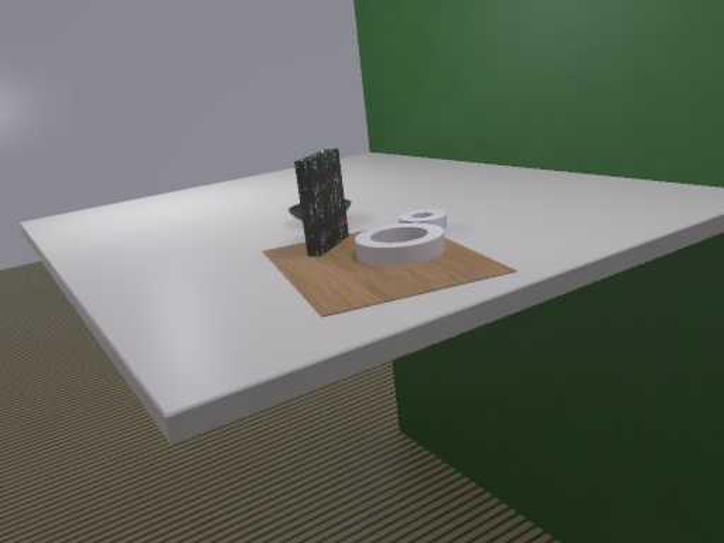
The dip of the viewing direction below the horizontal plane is 18 degrees.
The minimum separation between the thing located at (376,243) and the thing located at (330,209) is 5 cm.
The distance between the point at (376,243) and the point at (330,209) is 12 cm.
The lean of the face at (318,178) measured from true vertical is 1 degree.
